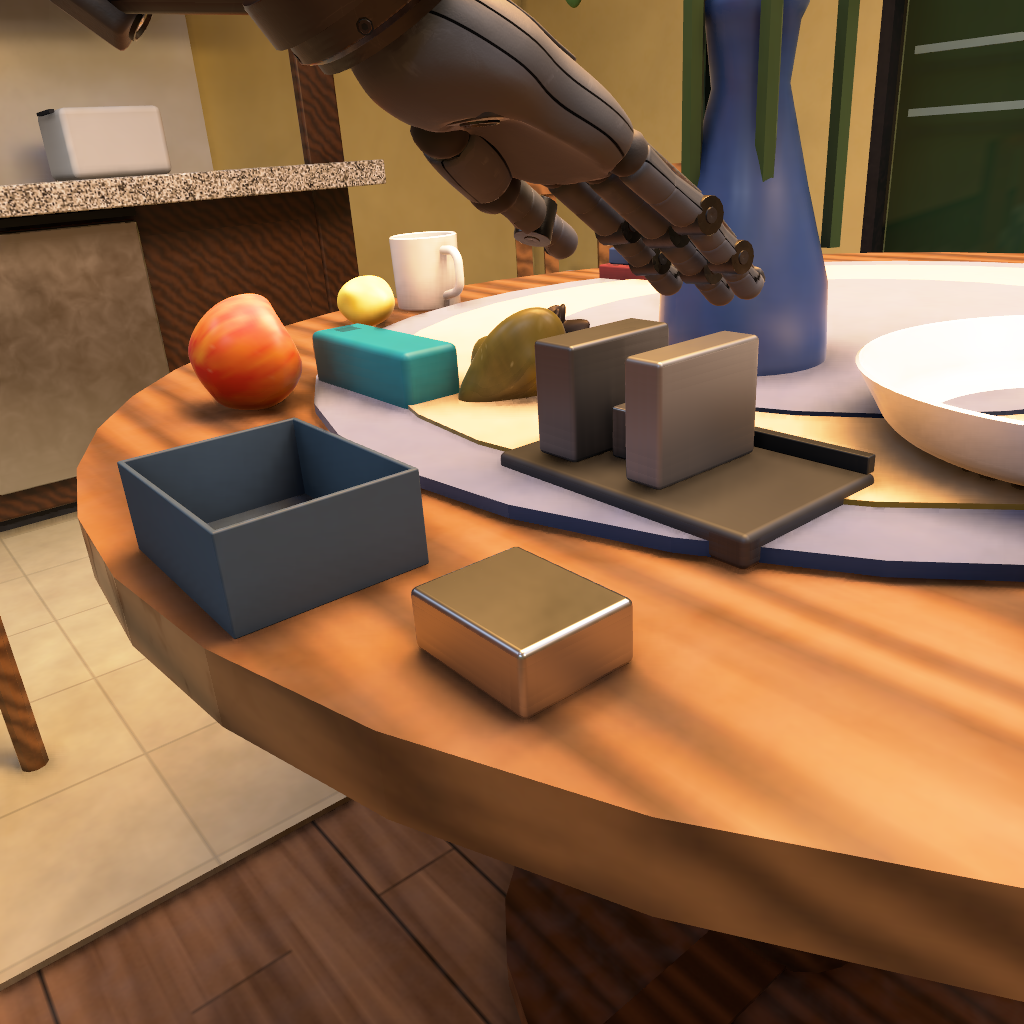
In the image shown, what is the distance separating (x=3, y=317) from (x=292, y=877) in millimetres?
1789

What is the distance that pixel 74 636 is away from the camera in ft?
6.160

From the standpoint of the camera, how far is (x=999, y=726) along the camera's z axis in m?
0.282

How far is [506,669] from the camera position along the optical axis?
297 millimetres

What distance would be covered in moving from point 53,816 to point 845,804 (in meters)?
1.425

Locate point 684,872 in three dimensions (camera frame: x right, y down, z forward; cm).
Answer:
(5.2, 10.8, 25.8)

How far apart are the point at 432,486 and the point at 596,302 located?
1.869ft

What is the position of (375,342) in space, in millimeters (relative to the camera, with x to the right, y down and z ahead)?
(-107, -132, 670)

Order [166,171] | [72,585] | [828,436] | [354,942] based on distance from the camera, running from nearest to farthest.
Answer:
[828,436], [354,942], [72,585], [166,171]

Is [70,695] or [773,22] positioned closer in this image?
[773,22]

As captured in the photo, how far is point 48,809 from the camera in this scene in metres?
1.366

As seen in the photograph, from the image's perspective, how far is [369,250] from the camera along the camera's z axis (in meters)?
3.945

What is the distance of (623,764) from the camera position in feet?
0.906

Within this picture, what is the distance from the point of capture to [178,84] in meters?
3.208

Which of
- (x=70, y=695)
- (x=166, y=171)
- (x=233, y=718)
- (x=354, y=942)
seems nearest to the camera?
(x=233, y=718)

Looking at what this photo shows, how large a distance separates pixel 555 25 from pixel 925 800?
4.396 m

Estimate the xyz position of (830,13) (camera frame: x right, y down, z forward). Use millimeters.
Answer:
(1110, -1738, 2992)

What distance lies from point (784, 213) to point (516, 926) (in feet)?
2.901

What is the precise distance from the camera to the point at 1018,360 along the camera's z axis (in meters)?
0.589

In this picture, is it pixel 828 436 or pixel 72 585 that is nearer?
pixel 828 436

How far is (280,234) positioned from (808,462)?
257.1cm

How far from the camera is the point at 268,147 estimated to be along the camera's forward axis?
3.535 m
